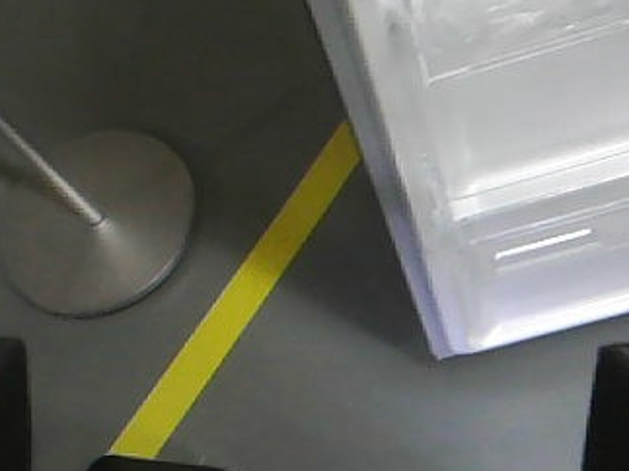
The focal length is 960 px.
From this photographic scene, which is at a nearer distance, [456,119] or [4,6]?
[456,119]

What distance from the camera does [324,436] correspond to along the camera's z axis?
1.115 metres

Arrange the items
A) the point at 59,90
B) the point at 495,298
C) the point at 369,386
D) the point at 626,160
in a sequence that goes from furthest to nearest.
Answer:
1. the point at 59,90
2. the point at 369,386
3. the point at 495,298
4. the point at 626,160

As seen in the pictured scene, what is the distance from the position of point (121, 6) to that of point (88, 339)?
1.879ft

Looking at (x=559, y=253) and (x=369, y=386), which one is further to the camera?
(x=369, y=386)

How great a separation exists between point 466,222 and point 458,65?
247mm

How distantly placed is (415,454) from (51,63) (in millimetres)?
855

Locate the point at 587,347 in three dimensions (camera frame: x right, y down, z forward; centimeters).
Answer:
(29.8, 12.2, 106.1)

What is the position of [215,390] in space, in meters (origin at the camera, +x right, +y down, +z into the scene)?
(-0.118, 0.187, 1.178)

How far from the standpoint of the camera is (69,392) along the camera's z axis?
1.229 meters

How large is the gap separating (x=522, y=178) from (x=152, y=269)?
0.664m

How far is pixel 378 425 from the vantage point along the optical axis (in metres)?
1.109

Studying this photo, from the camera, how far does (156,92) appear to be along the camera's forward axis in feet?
4.687

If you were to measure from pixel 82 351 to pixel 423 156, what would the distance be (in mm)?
748

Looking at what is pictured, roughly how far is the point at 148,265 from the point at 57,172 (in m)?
0.170

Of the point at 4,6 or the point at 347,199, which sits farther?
the point at 4,6

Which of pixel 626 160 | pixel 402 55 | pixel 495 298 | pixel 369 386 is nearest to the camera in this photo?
pixel 402 55

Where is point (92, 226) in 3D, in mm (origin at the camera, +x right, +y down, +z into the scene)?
(-302, -12, 1321)

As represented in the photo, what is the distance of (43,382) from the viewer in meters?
1.246

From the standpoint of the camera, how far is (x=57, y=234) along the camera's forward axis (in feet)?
4.370

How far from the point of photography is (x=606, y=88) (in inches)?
25.12

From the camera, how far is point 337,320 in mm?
1181

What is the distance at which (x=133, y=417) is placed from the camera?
3.908ft
